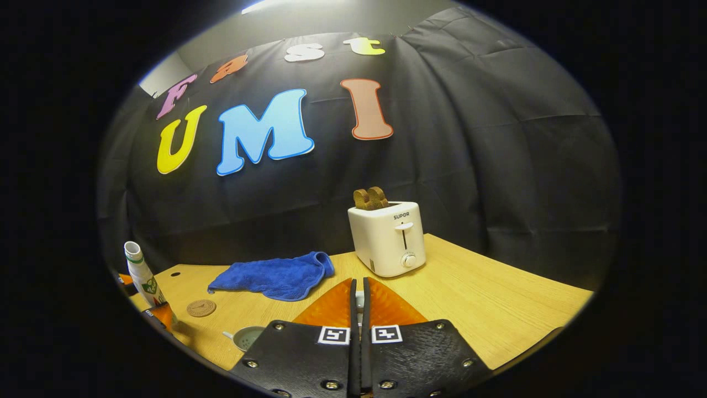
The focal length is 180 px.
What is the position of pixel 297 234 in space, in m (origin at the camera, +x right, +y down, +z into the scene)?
(-0.187, 0.116, 0.550)

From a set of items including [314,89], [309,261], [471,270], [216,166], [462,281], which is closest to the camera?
[462,281]

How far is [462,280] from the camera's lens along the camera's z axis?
9.77 inches

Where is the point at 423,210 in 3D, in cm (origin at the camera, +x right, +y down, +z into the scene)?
(26.4, 3.1, 63.4)

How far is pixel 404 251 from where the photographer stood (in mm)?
331

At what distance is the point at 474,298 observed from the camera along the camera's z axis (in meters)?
0.18

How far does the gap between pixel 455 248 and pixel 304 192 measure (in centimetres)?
48.9

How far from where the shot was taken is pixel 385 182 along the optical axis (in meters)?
0.62

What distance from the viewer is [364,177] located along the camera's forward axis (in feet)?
1.97

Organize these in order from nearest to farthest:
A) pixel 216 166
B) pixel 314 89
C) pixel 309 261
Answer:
pixel 309 261
pixel 216 166
pixel 314 89

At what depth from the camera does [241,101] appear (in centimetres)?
47.6

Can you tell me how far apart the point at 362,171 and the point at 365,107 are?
302 millimetres

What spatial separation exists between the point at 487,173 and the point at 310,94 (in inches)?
27.75

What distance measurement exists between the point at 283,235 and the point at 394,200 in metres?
0.41

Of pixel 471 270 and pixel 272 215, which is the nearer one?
pixel 471 270

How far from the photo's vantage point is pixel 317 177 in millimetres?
558

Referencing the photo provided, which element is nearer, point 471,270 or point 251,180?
point 471,270

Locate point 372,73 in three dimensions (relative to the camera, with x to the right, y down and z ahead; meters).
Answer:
(0.084, -0.696, 0.606)

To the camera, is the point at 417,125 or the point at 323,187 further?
the point at 417,125

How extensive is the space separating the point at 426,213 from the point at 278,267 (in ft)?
1.81

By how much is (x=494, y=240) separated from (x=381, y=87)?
80.8 centimetres

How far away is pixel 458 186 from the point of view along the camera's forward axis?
53.1 centimetres

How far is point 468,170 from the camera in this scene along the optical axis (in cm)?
49.0
